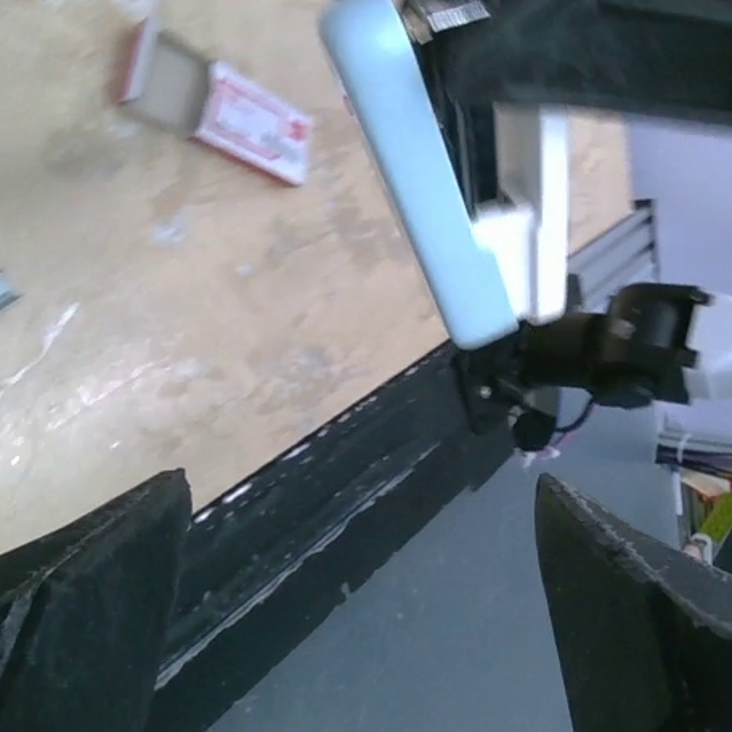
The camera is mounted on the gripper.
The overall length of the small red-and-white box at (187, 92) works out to 11 centimeters.
